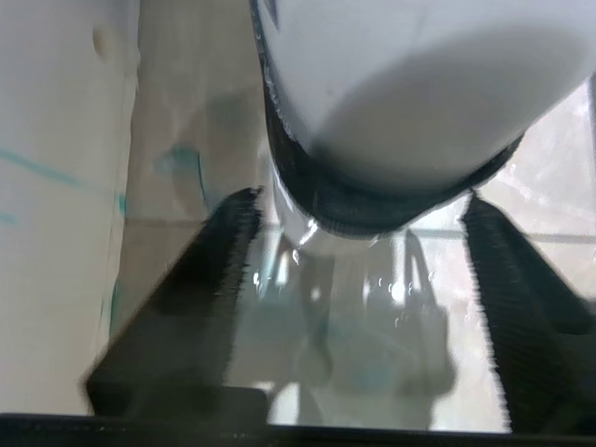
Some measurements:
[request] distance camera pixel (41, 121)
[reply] approx. 186 mm
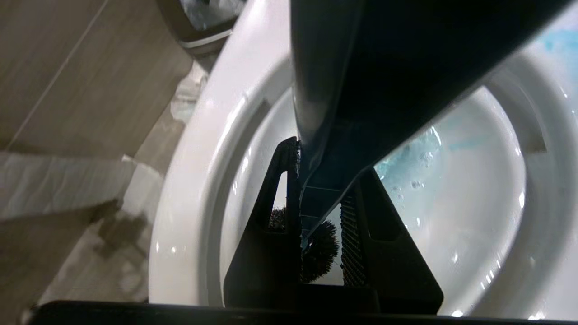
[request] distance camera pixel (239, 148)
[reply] approx. 302 mm
